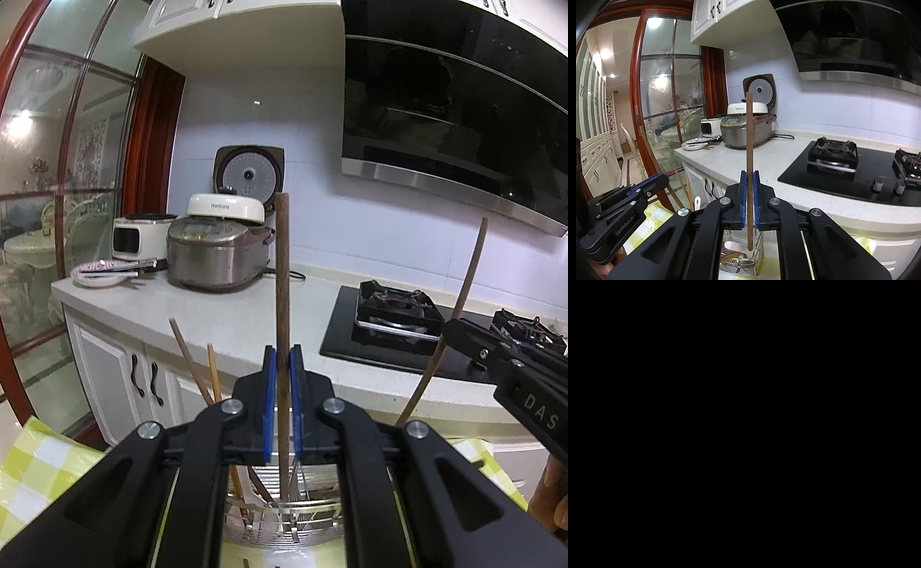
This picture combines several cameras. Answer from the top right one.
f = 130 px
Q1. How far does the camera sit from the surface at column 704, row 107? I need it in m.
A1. around 1.184 m

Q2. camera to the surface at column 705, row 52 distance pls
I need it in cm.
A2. around 101.4 cm

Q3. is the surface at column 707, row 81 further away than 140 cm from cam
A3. no

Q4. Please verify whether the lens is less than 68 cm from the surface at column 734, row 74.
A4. no

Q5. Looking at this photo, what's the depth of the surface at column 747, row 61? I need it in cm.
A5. around 94.0 cm

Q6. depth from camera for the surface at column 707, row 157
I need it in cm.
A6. around 68.4 cm

